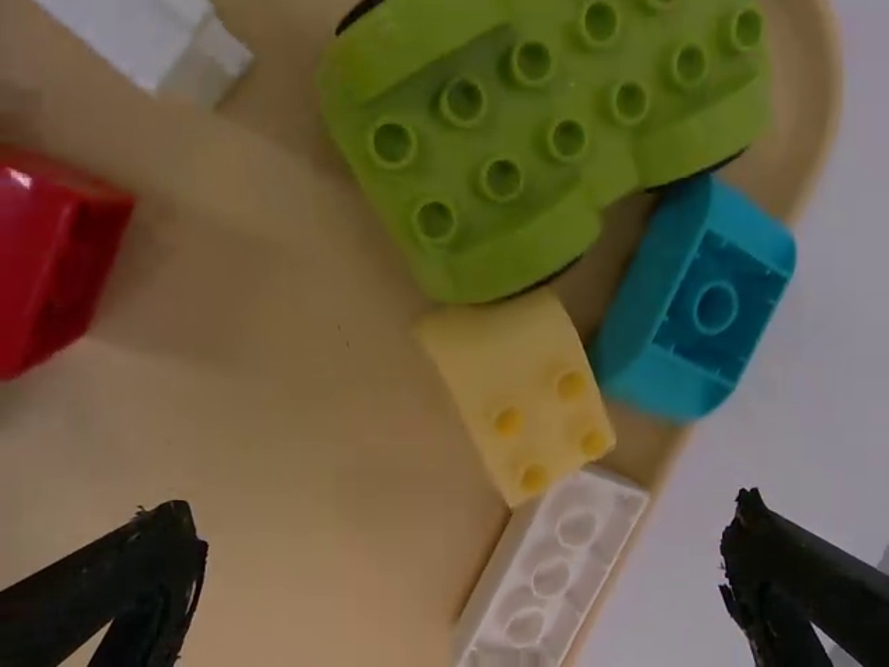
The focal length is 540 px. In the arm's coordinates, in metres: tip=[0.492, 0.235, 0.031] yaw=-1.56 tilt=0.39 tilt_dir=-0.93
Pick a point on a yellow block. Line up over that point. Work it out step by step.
Yellow block: at (517, 388)
Where the gripper would land: (400, 434)
Gap right in the image ≈ 0.023 m
Gap up in the image ≈ 0.017 m
Image right, in the arm's axes = (cos(yaw), sin(yaw)) = (cos(-1.56), sin(-1.56)) = (0.011, -1.000)
Image up, in the arm's axes = (-sin(yaw), cos(yaw)) = (1.000, 0.011)
Move = gap right × image right + gap up × image up = 0.023 × (0.011, -1.000) + 0.017 × (1.000, 0.011) = (0.017, -0.023) m
Goal = tip + move = (0.492, 0.235) + (0.017, -0.023) = (0.509, 0.212) m
Length of the move = √(0.017² + (-0.023)²) = 0.029 m
Lined up to begin with (within 0.02 m)? 0.029 ≥ 0.02, so no
